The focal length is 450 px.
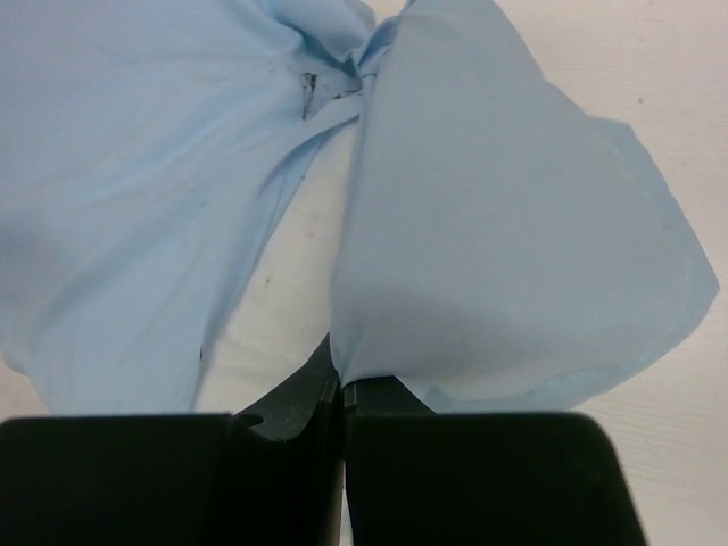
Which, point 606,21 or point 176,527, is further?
point 606,21

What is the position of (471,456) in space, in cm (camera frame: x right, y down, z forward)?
(0.7, 1.3, 3.2)

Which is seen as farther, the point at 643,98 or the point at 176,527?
the point at 643,98

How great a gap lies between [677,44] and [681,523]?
0.355 m

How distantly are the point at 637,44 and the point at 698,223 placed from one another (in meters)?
0.151

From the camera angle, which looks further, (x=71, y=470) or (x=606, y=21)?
(x=606, y=21)

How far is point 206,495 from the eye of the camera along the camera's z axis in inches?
1.20

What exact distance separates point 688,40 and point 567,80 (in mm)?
91

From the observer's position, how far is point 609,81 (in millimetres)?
356

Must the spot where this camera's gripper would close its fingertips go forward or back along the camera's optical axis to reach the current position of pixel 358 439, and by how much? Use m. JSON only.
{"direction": "back", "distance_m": 0.115}

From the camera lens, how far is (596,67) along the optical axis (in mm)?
359

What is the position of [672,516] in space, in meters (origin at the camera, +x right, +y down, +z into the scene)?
(0.213, 0.168, 0.310)

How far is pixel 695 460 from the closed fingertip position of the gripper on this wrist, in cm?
30.5

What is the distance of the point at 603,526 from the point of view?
2.9 centimetres

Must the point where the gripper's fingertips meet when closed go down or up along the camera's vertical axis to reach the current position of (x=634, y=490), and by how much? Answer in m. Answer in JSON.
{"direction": "down", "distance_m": 0.134}

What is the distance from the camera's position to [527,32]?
0.377 meters

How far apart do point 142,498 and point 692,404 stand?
1.258ft

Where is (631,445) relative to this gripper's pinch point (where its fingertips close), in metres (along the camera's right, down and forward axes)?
(0.197, 0.103, 0.172)

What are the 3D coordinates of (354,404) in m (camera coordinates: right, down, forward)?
(-0.002, 0.024, 0.083)

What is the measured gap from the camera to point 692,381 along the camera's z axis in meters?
0.316

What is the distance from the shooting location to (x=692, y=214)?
33.0 cm

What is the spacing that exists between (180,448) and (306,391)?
5.8cm

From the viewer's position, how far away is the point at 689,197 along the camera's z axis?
1.088 ft

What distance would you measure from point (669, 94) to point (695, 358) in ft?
0.660

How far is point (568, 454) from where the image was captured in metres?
0.032
